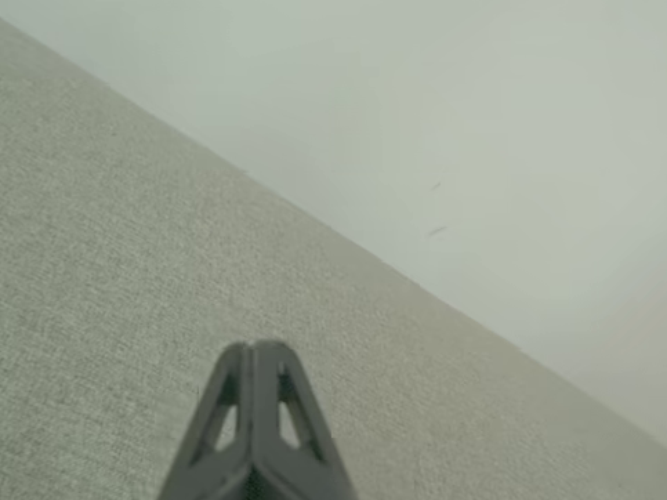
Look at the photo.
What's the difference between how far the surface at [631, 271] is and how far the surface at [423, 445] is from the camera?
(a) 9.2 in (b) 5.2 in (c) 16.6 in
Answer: (c)
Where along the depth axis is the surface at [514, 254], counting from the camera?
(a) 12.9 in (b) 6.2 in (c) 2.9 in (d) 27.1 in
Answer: (d)
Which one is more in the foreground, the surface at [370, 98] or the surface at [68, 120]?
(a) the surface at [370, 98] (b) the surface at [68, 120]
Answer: (b)
